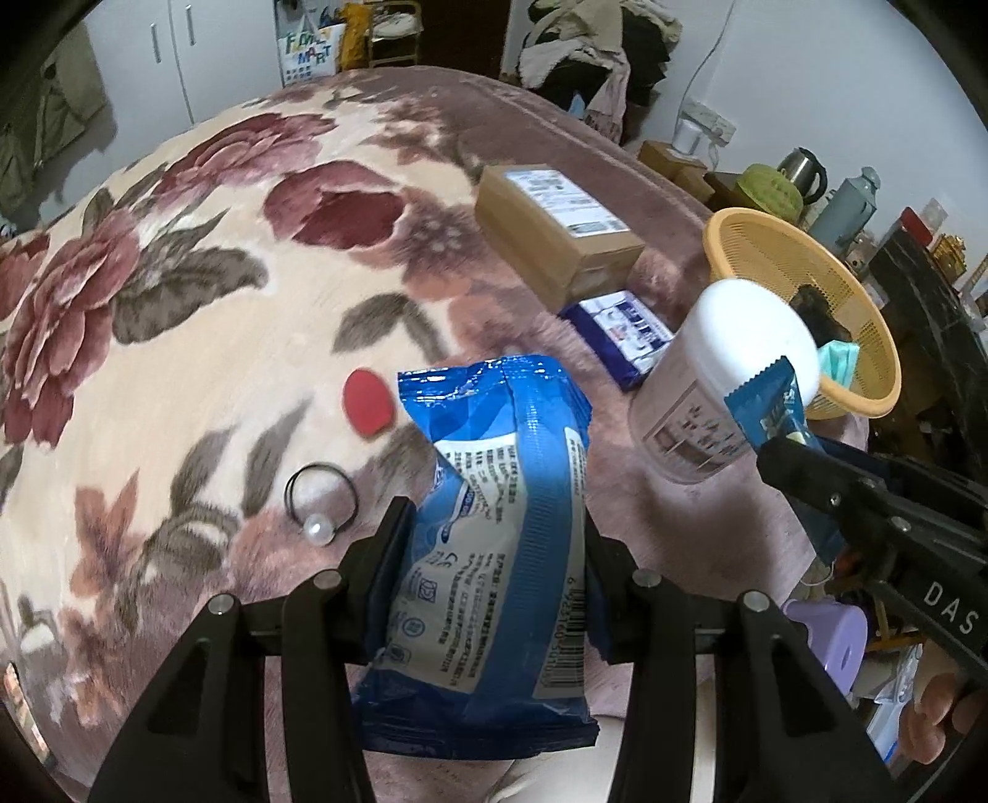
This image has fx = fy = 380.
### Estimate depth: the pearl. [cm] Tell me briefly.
Looks like 24.0 cm.

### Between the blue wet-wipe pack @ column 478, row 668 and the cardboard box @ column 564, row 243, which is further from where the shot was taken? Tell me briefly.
The more distant is the cardboard box.

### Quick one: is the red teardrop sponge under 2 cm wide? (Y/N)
N

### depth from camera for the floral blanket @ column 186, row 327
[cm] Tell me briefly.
I'd estimate 30.8 cm.

